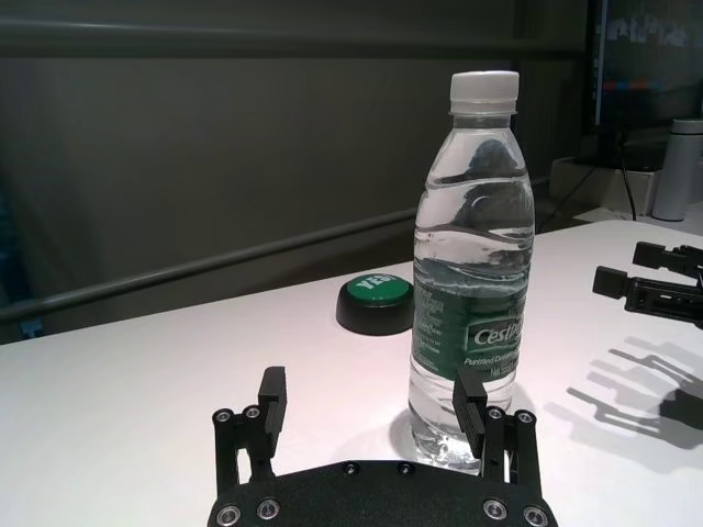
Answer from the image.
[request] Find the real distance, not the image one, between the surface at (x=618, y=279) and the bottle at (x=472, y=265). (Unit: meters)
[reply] roughly 0.128 meters
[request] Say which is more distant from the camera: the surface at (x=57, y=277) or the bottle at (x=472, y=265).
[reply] the surface at (x=57, y=277)
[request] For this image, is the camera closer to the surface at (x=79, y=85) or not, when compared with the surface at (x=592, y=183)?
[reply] yes
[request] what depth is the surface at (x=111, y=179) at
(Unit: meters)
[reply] roughly 0.793 meters
